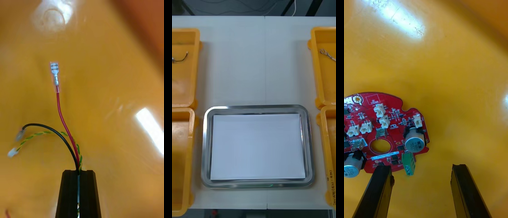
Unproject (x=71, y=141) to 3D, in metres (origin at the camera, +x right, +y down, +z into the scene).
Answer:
(-0.008, 0.033, 0.135)

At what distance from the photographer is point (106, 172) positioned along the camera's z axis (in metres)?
0.14

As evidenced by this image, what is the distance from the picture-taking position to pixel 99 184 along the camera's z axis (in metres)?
0.15

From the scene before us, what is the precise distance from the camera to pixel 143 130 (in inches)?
5.27

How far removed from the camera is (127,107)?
0.422 ft

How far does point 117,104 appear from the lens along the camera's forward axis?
0.13 metres

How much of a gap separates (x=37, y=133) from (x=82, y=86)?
0.06 metres

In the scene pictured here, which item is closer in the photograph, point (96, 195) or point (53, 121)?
point (96, 195)

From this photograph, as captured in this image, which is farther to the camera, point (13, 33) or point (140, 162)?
point (140, 162)

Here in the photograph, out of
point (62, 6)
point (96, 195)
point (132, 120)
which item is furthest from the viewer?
point (132, 120)

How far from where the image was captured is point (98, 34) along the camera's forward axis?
4.54 inches

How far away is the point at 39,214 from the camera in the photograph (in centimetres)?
15.4

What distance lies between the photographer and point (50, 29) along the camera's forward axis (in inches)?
4.49

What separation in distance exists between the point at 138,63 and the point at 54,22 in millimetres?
81

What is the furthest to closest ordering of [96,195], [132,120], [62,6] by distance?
1. [132,120]
2. [62,6]
3. [96,195]

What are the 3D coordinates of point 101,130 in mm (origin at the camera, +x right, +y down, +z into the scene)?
(22, 21, 133)

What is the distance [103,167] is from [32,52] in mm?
132

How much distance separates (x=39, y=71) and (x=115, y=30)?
0.248ft

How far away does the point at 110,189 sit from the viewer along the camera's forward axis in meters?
0.15

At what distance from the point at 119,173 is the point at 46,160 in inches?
3.11

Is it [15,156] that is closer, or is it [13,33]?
[13,33]

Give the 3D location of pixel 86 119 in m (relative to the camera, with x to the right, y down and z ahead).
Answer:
(0.007, 0.011, 0.131)

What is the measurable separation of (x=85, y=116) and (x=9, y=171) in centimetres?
10.0
